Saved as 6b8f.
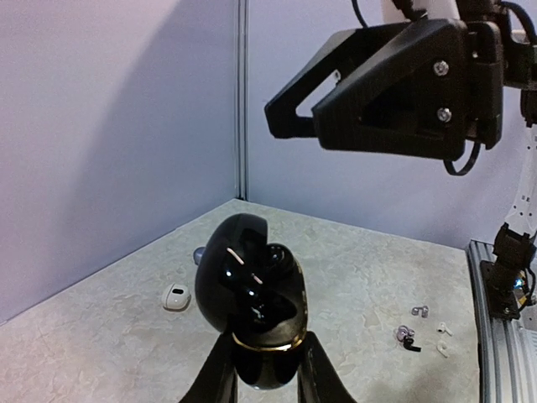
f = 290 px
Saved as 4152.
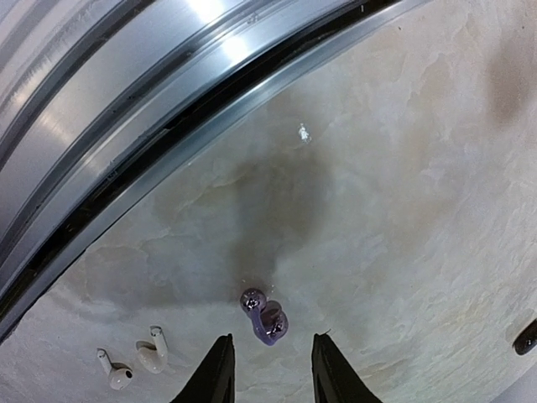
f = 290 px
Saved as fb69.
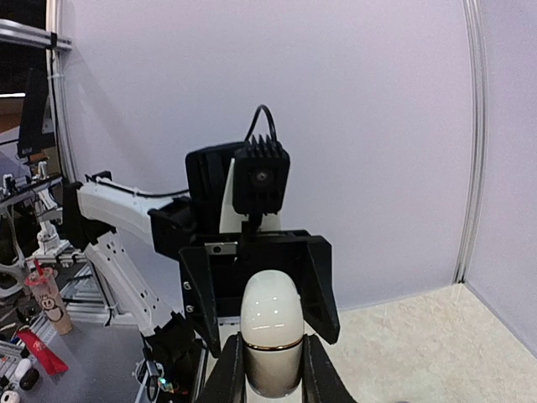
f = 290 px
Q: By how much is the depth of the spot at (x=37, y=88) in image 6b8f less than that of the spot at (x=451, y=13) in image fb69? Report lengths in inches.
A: 5.6in
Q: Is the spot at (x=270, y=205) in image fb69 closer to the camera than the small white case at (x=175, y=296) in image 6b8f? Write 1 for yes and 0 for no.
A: 1
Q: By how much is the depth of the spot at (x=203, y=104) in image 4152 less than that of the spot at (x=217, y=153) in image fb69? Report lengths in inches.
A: 6.7in
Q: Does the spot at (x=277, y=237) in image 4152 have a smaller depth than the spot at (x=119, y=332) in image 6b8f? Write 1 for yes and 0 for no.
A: 1
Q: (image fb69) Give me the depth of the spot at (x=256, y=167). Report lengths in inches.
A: 7.2in
